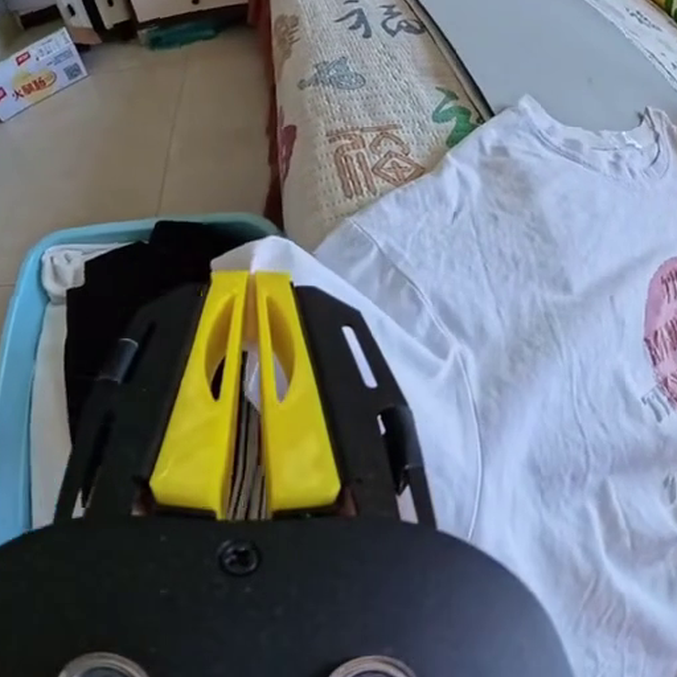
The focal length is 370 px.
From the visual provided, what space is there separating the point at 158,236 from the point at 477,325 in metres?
0.41

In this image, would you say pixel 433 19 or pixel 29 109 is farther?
pixel 29 109

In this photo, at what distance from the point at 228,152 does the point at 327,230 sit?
789 millimetres

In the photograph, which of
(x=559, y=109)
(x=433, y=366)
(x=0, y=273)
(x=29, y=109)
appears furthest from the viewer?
(x=29, y=109)

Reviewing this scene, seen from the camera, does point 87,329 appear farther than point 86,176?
No

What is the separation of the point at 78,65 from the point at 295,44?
1202 millimetres

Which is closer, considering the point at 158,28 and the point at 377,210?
the point at 377,210

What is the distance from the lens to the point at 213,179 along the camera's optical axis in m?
0.87

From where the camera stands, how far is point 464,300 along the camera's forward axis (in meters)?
0.26

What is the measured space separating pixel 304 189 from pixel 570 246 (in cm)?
24.0

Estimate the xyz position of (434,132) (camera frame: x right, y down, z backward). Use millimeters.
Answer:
(105, -198, -334)

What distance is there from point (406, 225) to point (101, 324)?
15.69 inches

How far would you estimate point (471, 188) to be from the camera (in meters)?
0.29

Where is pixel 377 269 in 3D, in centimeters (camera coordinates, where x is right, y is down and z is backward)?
(2.9, -4.9, -26.6)

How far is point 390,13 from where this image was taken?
413mm

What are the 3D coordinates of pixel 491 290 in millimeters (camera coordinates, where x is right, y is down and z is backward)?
(114, -31, -267)

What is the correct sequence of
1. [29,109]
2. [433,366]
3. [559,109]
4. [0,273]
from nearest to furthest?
1. [433,366]
2. [559,109]
3. [0,273]
4. [29,109]

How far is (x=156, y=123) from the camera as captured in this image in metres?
0.91

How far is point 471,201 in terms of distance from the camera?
0.29 metres

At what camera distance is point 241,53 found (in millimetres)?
1041

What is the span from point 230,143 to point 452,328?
3.043ft

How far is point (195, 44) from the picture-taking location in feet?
3.44

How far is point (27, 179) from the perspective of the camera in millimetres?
801
